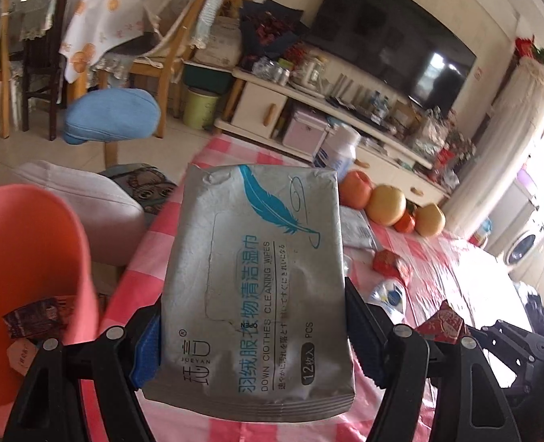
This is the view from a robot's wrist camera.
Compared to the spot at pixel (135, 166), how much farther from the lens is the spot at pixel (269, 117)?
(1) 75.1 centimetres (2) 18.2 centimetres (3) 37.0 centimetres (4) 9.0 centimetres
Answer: (1) 75.1 centimetres
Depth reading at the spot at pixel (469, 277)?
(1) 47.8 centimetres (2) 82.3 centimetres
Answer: (1) 47.8 centimetres
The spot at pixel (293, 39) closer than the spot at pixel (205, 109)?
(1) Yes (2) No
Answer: (1) Yes
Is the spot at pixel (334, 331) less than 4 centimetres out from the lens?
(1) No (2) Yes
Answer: (1) No
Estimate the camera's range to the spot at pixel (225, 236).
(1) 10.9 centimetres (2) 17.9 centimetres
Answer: (1) 10.9 centimetres
